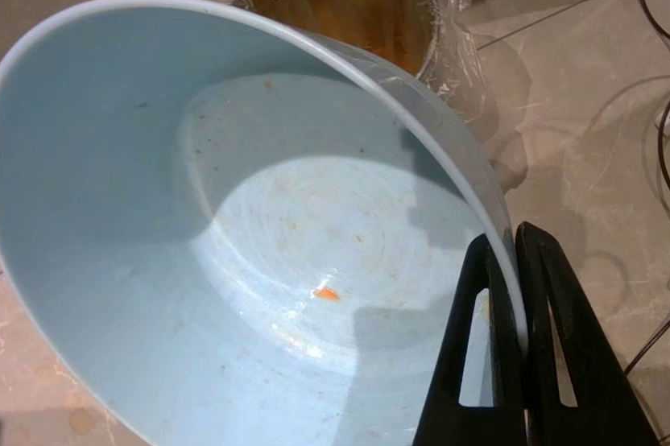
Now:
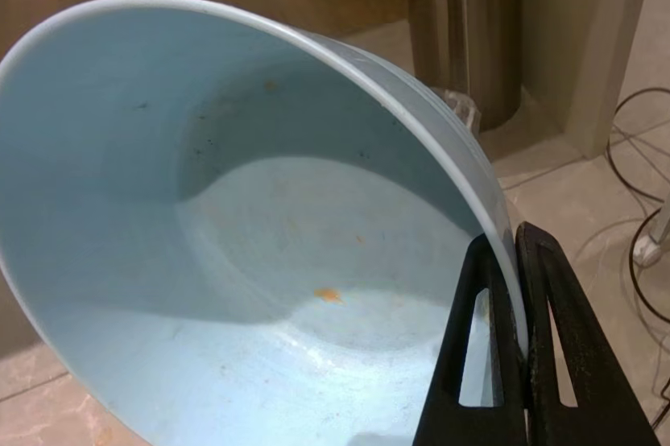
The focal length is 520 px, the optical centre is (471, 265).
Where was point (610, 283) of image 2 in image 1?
[629, 158]
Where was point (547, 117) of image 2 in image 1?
out of view
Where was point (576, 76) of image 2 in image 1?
out of view
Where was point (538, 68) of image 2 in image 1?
out of view
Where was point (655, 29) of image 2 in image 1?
out of view
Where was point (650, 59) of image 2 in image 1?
out of view
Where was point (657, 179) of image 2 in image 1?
out of view
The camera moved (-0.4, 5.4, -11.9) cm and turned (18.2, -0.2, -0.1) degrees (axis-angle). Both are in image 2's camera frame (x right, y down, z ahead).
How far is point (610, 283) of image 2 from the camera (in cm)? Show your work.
Match in image 1: (629, 158)
Lens distortion: small
Without the rotation = (629, 158) rotated by (-18.2, 0.2, 0.1) degrees = (629, 325)
Disparity in y = 325 − 283 = 42 px
Pixels from centre = 325 − 265 = 60 px
Depth = (focal length × move down − pixels from centre × move ahead) ÷ disparity = (520 × 5.4 − 60 × (-11.9)) ÷ 42 = (2808 − (-714)) ÷ 42 = 3522 ÷ 42 = 83.9 cm
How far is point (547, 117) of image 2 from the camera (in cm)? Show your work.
Match in image 1: out of view, so can't triangulate
Estimated depth ≈ 106.8 cm
